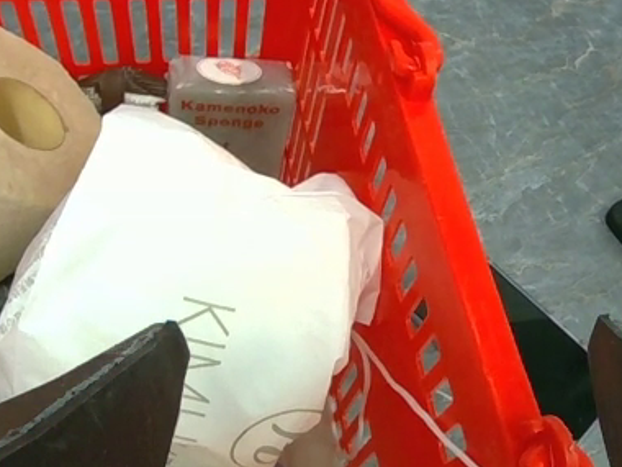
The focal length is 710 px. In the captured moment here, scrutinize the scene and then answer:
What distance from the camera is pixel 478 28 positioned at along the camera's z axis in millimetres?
623

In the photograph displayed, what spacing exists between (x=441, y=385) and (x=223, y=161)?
0.11 m

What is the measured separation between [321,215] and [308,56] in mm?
147

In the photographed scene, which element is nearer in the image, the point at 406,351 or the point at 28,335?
the point at 28,335

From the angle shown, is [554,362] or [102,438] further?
[554,362]

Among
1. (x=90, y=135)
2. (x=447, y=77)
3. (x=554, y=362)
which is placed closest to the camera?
(x=90, y=135)

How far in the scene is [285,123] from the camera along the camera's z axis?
412 mm

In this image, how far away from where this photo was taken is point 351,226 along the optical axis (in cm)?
25.9

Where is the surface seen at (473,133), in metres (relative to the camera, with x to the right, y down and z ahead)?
(0.132, -0.080, 0.560)

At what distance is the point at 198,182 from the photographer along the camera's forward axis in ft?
0.81

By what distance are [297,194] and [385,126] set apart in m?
0.04

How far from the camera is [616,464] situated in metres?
0.12

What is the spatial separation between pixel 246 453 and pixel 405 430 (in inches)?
2.47

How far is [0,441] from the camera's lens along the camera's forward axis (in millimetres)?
88

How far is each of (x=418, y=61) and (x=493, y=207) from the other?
0.29 metres

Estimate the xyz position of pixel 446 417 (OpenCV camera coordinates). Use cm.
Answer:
(4.6, 6.2, 23.3)

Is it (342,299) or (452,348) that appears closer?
(452,348)

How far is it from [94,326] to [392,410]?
12.2cm

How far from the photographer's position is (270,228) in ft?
0.81

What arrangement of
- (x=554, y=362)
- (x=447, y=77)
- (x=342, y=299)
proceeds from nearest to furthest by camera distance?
(x=342, y=299), (x=554, y=362), (x=447, y=77)

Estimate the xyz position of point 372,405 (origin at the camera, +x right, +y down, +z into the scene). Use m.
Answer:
(0.027, 0.076, 0.308)

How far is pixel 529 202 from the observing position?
1.738ft

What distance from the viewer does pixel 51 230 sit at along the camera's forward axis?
0.778 feet
